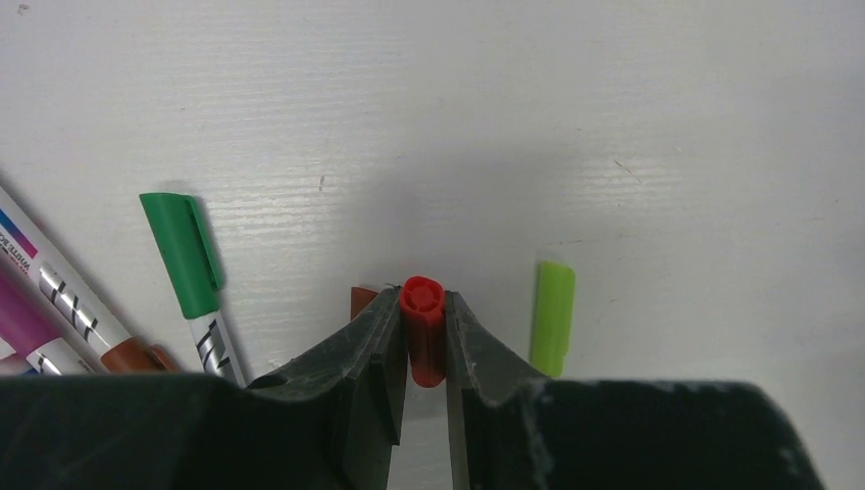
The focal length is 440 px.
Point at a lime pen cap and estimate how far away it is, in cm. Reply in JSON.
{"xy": [172, 209], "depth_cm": 13.7}
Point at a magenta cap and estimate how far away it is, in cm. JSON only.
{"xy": [28, 331], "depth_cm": 13.4}
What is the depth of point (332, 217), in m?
0.154
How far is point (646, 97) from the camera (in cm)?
16.8
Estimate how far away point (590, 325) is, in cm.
17.1
